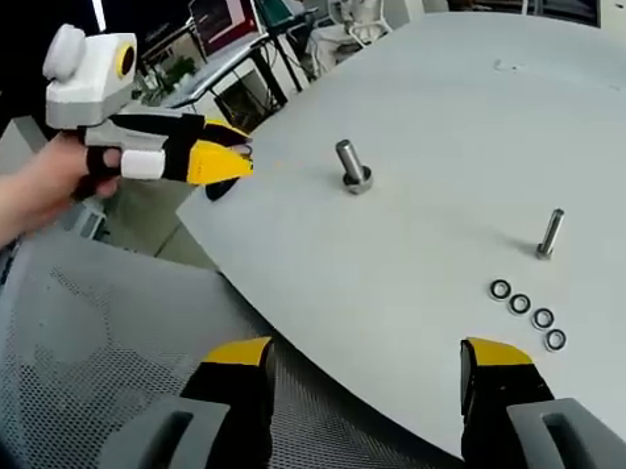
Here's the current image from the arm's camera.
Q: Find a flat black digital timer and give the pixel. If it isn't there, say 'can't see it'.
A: can't see it
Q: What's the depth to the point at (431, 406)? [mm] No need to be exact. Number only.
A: 169
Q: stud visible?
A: yes
